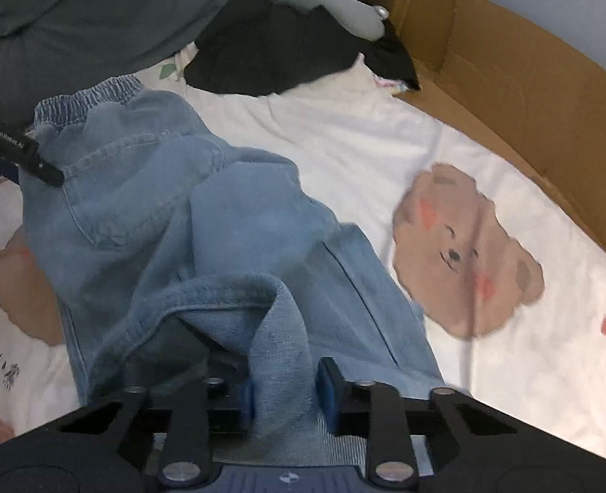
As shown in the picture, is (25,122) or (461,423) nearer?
(461,423)

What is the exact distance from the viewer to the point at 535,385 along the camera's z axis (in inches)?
10.41

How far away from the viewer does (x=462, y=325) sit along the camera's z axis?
0.299 meters

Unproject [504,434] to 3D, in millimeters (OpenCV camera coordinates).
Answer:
(41, 37, 58)

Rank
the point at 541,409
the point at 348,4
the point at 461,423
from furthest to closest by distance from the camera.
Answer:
the point at 348,4 > the point at 541,409 > the point at 461,423

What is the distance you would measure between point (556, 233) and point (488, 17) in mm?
384

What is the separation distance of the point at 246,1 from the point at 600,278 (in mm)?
701

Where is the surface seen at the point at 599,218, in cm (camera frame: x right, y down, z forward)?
(43.4, -5.2, 39.8)

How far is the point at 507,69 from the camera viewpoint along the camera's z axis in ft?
1.584

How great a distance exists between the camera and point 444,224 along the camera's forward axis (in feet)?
1.223

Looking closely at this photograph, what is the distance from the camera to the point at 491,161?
45.3 centimetres

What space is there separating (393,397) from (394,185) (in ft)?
1.162

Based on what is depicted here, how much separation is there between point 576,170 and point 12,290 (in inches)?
29.03

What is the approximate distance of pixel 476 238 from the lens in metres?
0.363

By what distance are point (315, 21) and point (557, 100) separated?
1.272 ft

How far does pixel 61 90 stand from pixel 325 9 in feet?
1.544

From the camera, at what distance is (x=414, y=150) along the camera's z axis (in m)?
0.451

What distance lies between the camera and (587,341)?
291 millimetres

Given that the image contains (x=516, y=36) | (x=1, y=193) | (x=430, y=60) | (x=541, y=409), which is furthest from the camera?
(x=430, y=60)

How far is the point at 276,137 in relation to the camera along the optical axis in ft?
1.465

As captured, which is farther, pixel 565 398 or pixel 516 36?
pixel 516 36

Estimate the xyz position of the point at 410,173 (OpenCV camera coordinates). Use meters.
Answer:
(0.130, -0.090, 0.422)

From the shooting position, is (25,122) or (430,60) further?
(430,60)
